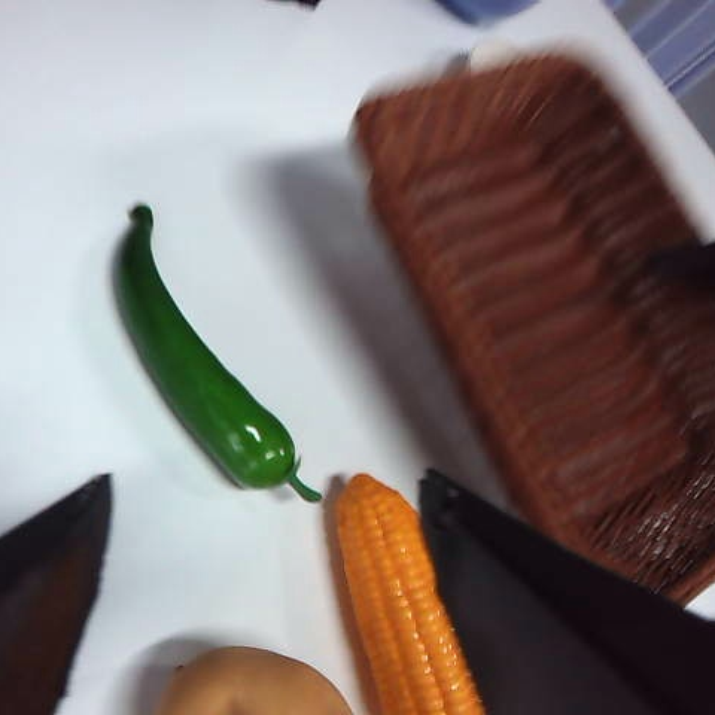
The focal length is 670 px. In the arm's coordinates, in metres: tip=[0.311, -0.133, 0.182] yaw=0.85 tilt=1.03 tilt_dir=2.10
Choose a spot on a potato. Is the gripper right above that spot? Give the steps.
Potato: pixel (249, 687)
Spot straight below the gripper: (61, 649)
Offset right in the picture ≈ 0.049 m
Offset up in the picture ≈ -0.018 m
Picture right, in the arm's axes = (cos(yaw), sin(yaw)) = (cos(0.85), sin(0.85)) = (0.660, 0.751)
Picture up, in the arm's axes = (-sin(yaw), cos(yaw)) = (-0.751, 0.660)
Move = offset right × picture right + offset up × picture up = 0.049 × (0.660, 0.751) + (-0.018) × (-0.751, 0.660) = (0.046, 0.025) m
New position = tip + move = (0.311, -0.133) + (0.046, 0.025) = (0.357, -0.108) m
Distance to move = √(0.046² + 0.025²) = 0.052 m
Lined up (within 0.02 m)? 0.052 ≥ 0.02, so no
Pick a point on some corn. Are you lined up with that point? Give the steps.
Corn: pixel (405, 611)
Spot straight below the gripper: (61, 649)
Offset right in the picture ≈ 0.127 m
Offset up in the picture ≈ 0.017 m
Picture right, in the arm's axes = (cos(yaw), sin(yaw)) = (cos(0.85), sin(0.85)) = (0.660, 0.751)
Picture up, in the arm's axes = (-sin(yaw), cos(yaw)) = (-0.751, 0.660)
Move = offset right × picture right + offset up × picture up = 0.127 × (0.660, 0.751) + 0.017 × (-0.751, 0.660) = (0.071, 0.107) m
New position = tip + move = (0.311, -0.133) + (0.071, 0.107) = (0.382, -0.026) m
Distance to move = √(0.071² + 0.107²) = 0.128 m
Lined up (within 0.02 m)? 0.128 ≥ 0.02, so no
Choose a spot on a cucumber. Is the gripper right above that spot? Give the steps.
Cucumber: pixel (198, 374)
Spot straight below the gripper: (61, 649)
Offset right in the picture ≈ 0.035 m
Offset up in the picture ≈ 0.113 m
Picture right, in the arm's axes = (cos(yaw), sin(yaw)) = (cos(0.85), sin(0.85)) = (0.660, 0.751)
Picture up, in the arm's axes = (-sin(yaw), cos(yaw)) = (-0.751, 0.660)
Move = offset right × picture right + offset up × picture up = 0.035 × (0.660, 0.751) + 0.113 × (-0.751, 0.660) = (-0.062, 0.101) m
New position = tip + move = (0.311, -0.133) + (-0.062, 0.101) = (0.249, -0.032) m
Distance to move = √((-0.062)² + 0.101²) = 0.119 m
Lined up (within 0.02 m)? 0.119 ≥ 0.02, so no
